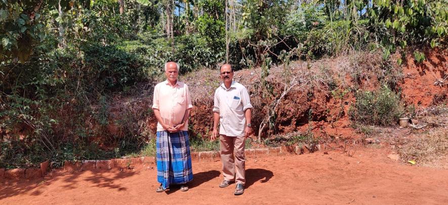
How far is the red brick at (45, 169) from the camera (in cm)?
512.9
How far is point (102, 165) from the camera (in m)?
5.32
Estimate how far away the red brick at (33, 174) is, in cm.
502.7
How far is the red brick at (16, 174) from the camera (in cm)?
500.4
